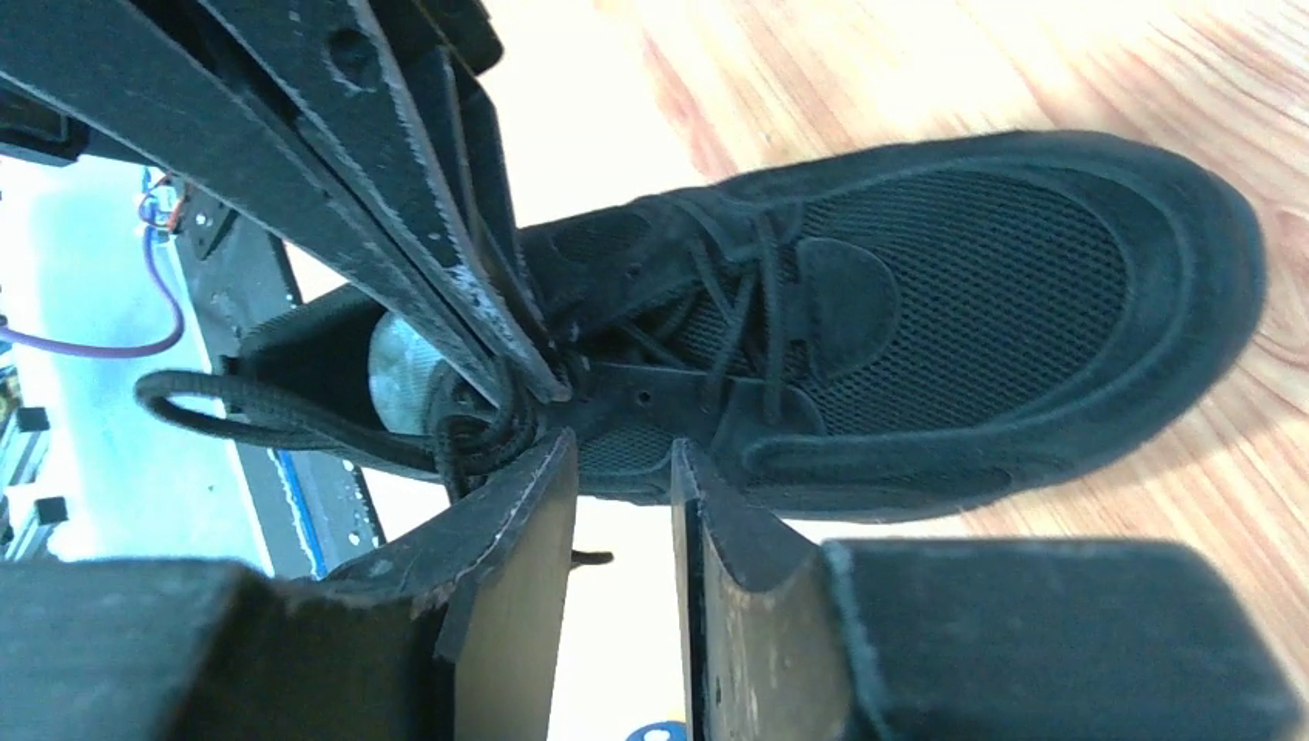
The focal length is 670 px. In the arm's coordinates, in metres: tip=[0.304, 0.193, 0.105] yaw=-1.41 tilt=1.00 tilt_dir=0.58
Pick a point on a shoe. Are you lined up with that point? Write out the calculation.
Shoe: at (920, 320)
Where the gripper would land if it went straight down: (659, 440)
Offset right in the picture ≈ 0.060 m
Offset up in the picture ≈ 0.027 m
Picture right, in the arm's axes = (cos(yaw), sin(yaw)) = (cos(-1.41), sin(-1.41)) = (0.160, -0.987)
Picture up, in the arm's axes = (-sin(yaw), cos(yaw)) = (0.987, 0.160)
Move = offset right × picture right + offset up × picture up = 0.060 × (0.160, -0.987) + 0.027 × (0.987, 0.160) = (0.036, -0.055) m
Target = tip + move = (0.304, 0.193) + (0.036, -0.055) = (0.340, 0.138) m
Distance to move = √(0.036² + (-0.055)²) = 0.066 m
Lined up (within 0.02 m)? 0.066 ≥ 0.02, so no
